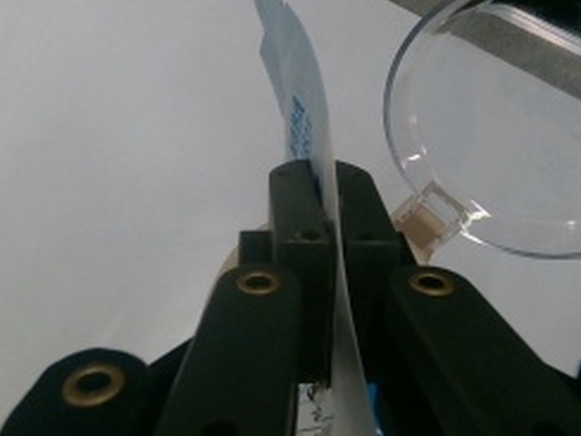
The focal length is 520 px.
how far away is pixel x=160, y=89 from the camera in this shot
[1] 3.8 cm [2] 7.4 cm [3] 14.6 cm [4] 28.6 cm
4
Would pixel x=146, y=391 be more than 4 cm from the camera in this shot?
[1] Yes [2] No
1
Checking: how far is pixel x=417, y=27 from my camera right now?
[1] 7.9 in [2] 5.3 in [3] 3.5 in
2
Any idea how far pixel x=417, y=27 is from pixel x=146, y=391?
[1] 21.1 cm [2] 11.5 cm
2
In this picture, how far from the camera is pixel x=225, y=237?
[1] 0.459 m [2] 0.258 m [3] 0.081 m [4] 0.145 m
2
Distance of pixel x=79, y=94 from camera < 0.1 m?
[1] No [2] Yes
1
